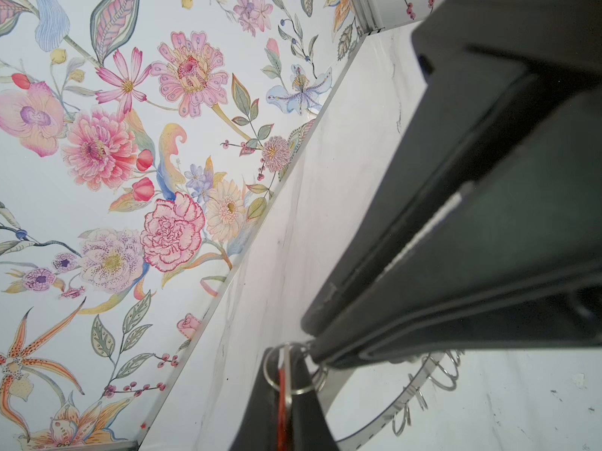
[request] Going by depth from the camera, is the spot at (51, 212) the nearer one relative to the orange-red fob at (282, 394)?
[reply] No.
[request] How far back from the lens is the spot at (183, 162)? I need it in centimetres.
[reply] 51.1 centimetres.
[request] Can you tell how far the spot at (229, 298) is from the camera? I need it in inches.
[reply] 22.5 inches.
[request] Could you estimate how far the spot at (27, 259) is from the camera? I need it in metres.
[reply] 0.373 metres.
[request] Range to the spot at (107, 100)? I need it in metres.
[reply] 0.398 metres.
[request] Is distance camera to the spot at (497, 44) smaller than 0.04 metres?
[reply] No.
